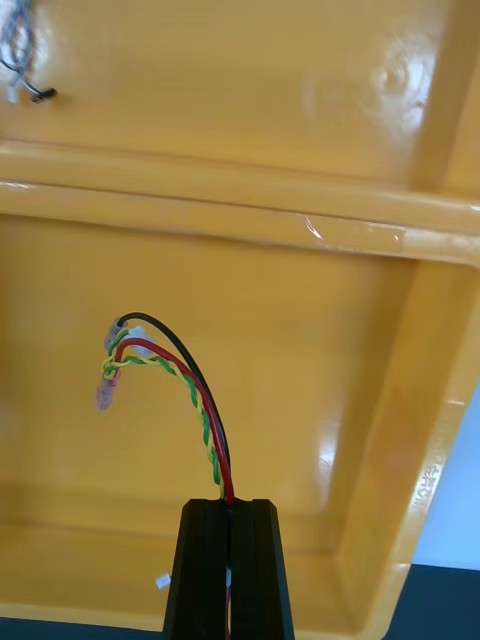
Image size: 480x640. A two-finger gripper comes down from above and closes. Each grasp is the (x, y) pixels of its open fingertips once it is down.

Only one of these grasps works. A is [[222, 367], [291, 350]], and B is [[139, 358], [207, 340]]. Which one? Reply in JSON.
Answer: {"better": "B", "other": "misses"}

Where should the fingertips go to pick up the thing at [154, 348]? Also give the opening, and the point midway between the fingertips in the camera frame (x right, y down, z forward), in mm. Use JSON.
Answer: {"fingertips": [[85, 379], [226, 334]], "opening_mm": 89, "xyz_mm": [-45, 22, 228]}

